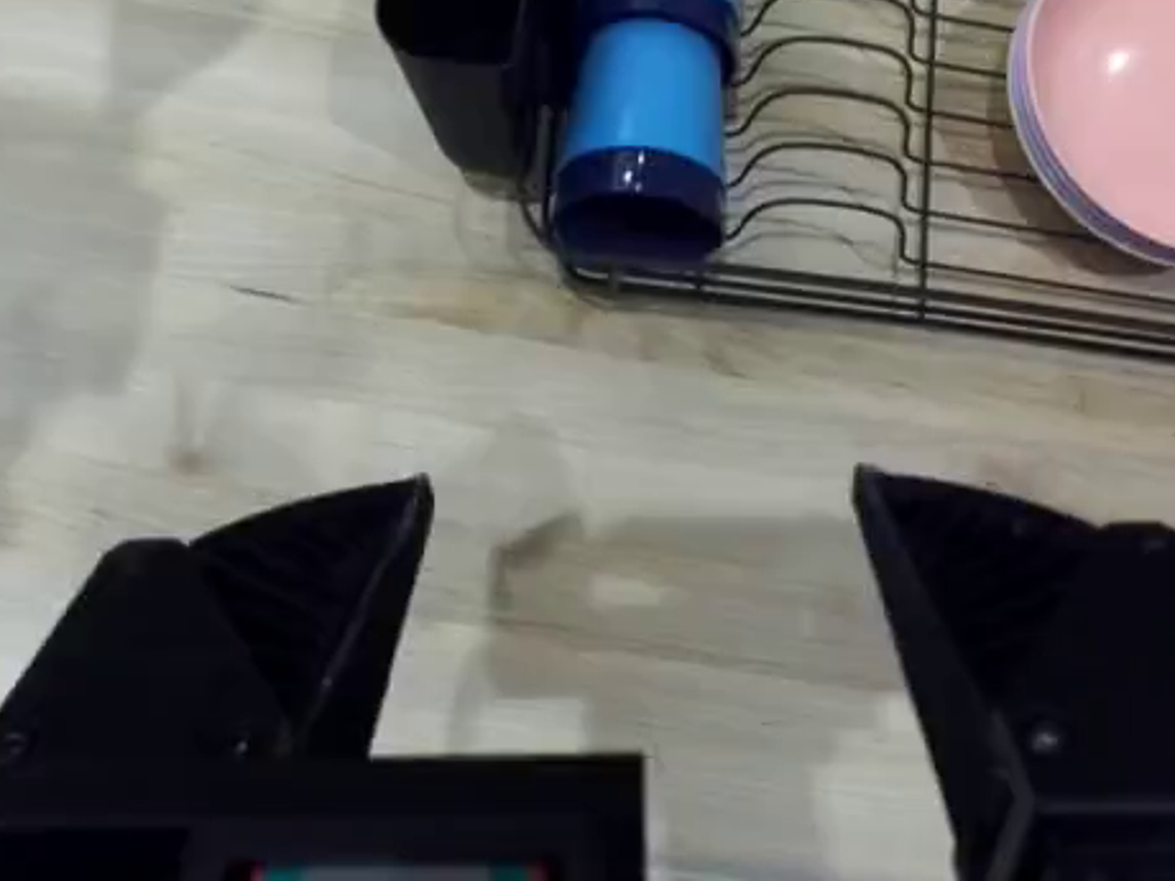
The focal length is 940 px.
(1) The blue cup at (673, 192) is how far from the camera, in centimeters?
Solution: 37.3 cm.
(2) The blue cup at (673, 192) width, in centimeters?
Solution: 6.6 cm.
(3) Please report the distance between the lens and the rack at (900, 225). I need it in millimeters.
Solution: 476 mm.
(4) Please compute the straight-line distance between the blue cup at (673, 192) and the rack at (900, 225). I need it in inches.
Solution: 6.2 in.
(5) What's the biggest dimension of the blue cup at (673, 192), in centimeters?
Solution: 10.2 cm.
